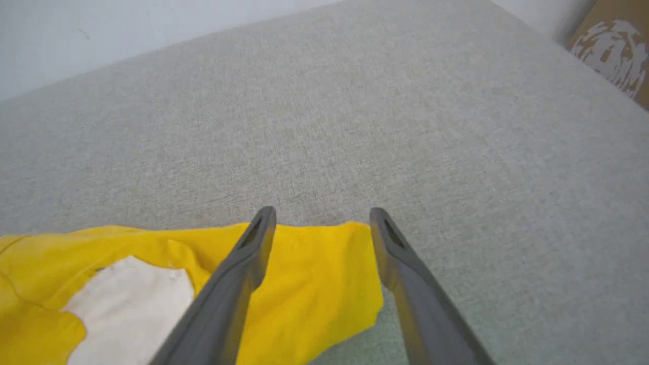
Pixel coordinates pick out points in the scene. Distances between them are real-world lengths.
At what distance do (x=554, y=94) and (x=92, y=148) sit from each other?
36.4 cm

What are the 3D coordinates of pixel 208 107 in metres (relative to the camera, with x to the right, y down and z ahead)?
(-0.094, -0.061, 0.204)

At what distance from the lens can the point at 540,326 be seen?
11.0cm

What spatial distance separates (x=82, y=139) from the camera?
20.0 centimetres

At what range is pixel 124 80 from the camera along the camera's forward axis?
0.252 meters

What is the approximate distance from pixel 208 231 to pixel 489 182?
161 mm

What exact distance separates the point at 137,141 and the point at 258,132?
96 mm

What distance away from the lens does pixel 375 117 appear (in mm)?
183

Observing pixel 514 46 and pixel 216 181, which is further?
pixel 514 46

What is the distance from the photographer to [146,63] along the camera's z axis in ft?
0.893

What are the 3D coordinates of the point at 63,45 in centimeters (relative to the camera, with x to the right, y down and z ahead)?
(-42.2, -22.2, 38.1)

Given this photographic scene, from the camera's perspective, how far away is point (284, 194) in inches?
6.03

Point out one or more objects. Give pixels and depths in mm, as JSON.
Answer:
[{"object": "shirt", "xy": [314, 284], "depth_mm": 116}]

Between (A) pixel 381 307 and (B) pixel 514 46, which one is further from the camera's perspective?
(B) pixel 514 46

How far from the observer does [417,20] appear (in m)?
0.267

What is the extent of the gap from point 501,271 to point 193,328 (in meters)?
0.139

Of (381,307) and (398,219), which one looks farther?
(398,219)

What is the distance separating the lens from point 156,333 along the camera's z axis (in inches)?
4.31
